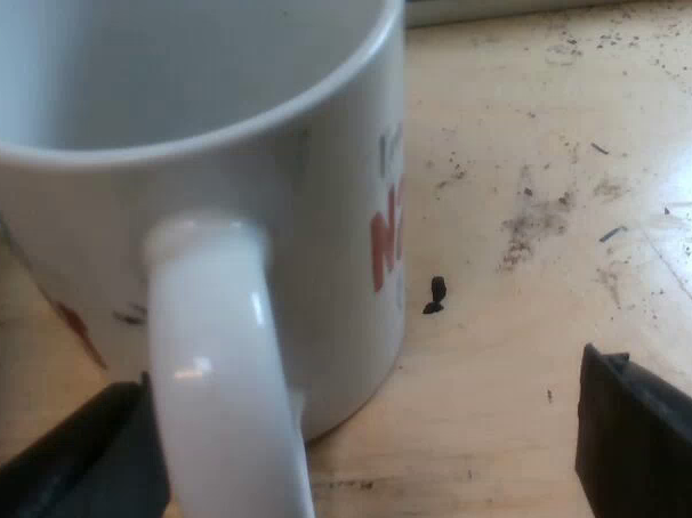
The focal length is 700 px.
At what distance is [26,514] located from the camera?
0.07m

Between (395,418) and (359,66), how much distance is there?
9.4cm

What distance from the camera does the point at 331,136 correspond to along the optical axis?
0.11 m

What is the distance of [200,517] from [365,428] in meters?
0.09

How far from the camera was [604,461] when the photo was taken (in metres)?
0.10

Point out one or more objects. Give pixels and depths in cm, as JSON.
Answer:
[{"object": "mug", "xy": [337, 185], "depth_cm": 11.7}]

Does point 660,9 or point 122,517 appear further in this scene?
point 660,9

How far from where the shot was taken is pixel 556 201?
0.21 meters

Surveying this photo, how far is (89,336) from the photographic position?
134 mm

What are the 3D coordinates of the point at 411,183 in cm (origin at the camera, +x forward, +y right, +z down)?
(22.5, 2.1, -2.5)

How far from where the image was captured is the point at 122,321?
0.12 m

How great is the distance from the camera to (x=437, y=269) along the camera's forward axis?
201 millimetres

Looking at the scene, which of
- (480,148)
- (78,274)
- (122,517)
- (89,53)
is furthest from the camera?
(480,148)

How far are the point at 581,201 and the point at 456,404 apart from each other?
0.08 meters

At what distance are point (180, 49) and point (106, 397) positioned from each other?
9.8cm

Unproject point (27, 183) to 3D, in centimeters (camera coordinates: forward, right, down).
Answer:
(10.3, -4.6, -1.1)

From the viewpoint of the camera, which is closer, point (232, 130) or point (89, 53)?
point (232, 130)

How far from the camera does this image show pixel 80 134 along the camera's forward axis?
0.511 ft
